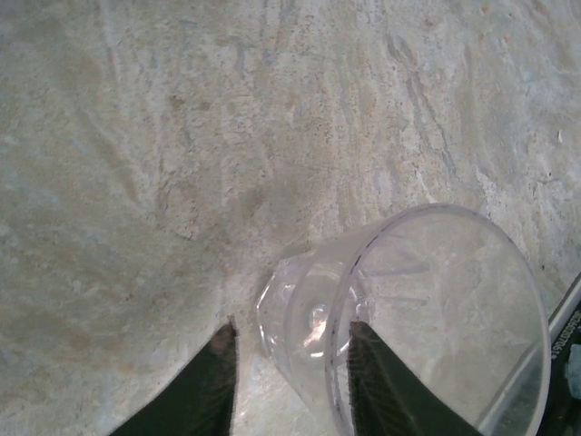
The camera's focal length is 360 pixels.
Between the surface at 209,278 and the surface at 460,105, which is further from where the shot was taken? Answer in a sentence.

In terms of distance to the camera, between the surface at 460,105 and the surface at 209,278 the larger belongs to the surface at 460,105.

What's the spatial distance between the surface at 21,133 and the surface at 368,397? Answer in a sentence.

distance from the surface at 21,133 to the surface at 368,397 is roughly 16.0 centimetres

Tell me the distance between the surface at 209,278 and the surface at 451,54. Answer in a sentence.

The segment joining the surface at 209,278 and the surface at 451,54 has a length of 22.3 centimetres.

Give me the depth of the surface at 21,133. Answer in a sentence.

The image puts the surface at 21,133 at a depth of 14.3 centimetres.

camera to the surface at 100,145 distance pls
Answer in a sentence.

The camera's distance to the surface at 100,145 comes out to 15.3 centimetres.

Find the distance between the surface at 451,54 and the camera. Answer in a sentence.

The surface at 451,54 lies at roughly 24.7 centimetres from the camera.

